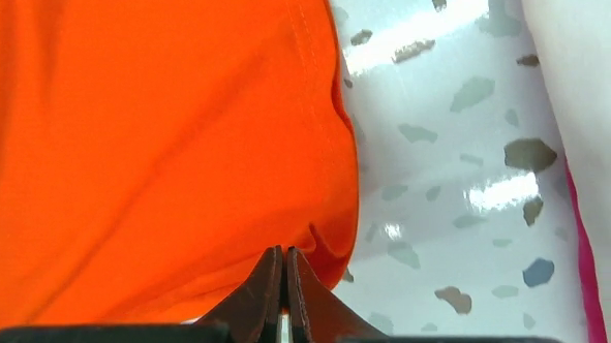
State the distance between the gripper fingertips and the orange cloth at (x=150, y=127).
14 centimeters
